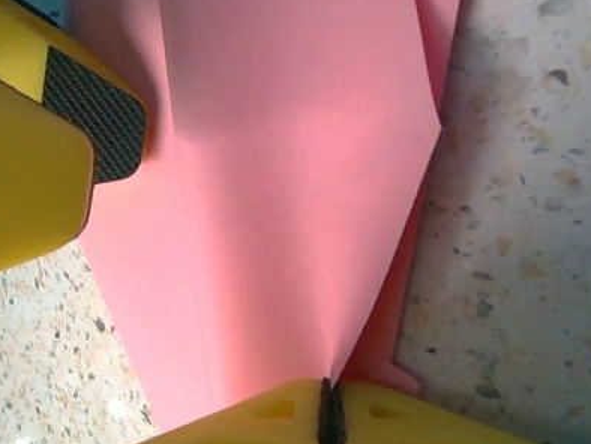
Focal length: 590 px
depth from camera for point (155, 93)
Tell me briefly.
Answer:
It's roughly 11.4 centimetres from the lens.
Judging from the image, how far is point (162, 6) from point (488, 270)? Tell me briefly.
Answer:
roughly 7.3 centimetres
Work out how far point (374, 209) is from point (60, 99). Tell me briefly.
Answer:
About 6.6 centimetres apart.
How far is point (387, 180) from me, looking through this camera? Tell me briefly.
Answer:
I'd estimate 8.1 centimetres.
camera to point (540, 347) distance pls
Tell me briefly.
Answer:
It's 7.4 centimetres away.
Estimate the distance from the camera to point (374, 209). Tell me briefly.
Answer:
It's 8.3 centimetres away.
